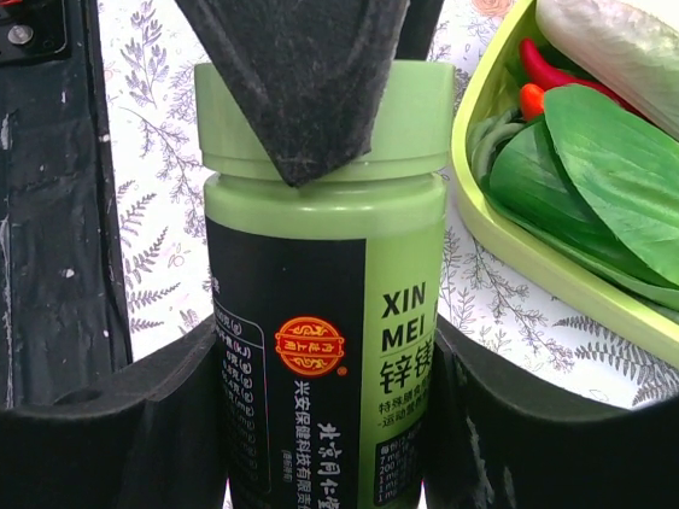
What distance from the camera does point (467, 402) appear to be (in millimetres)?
85

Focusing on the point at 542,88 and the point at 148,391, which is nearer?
the point at 148,391

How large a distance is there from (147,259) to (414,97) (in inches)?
11.48

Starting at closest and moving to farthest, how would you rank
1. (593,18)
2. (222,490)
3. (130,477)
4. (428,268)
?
(130,477)
(428,268)
(222,490)
(593,18)

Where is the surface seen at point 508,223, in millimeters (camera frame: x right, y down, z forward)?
(90, -17, 255)

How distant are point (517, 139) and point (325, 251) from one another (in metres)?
0.192

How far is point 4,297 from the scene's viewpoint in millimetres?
314

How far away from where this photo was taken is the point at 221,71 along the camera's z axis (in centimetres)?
6.5

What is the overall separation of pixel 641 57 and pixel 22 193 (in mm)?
409

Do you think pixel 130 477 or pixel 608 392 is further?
pixel 608 392

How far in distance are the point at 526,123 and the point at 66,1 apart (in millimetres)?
391

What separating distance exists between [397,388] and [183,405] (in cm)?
4.0

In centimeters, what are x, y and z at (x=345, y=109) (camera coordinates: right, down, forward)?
(0.1, -2.0, 6.5)

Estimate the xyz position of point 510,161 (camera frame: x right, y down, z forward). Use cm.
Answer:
(8.6, -4.7, 23.7)

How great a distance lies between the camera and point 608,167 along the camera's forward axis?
218mm

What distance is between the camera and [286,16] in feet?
0.200

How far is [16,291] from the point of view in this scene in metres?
0.316

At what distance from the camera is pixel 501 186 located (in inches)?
9.67

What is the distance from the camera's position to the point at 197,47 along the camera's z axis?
1.262ft

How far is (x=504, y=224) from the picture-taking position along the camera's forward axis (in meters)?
0.254

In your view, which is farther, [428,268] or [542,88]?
[542,88]

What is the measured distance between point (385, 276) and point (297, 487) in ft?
0.155

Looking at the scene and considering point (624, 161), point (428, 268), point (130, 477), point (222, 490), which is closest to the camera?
point (130, 477)
